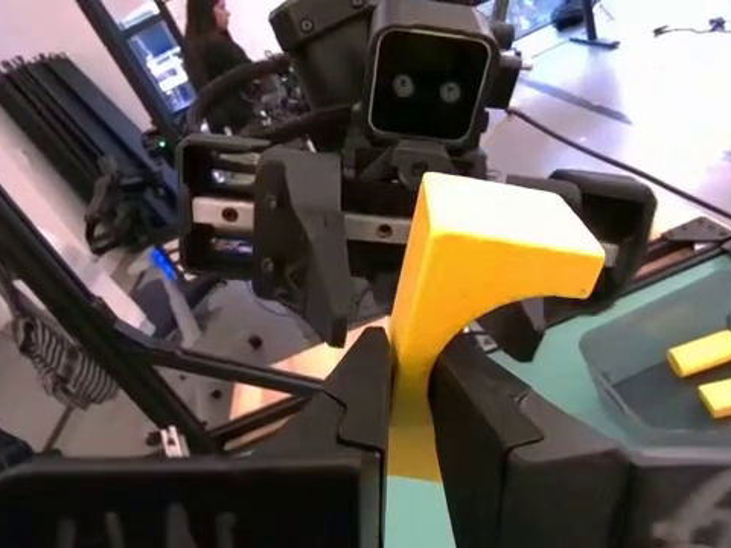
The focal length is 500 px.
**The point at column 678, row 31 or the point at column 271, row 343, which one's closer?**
the point at column 271, row 343

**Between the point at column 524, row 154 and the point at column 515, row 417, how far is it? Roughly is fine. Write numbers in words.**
eleven feet

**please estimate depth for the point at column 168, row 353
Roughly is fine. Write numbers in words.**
two feet

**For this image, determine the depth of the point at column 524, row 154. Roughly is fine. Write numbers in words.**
ten feet

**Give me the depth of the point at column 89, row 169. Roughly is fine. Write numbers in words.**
twelve feet

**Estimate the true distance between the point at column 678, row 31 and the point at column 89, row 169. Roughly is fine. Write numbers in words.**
fifteen feet

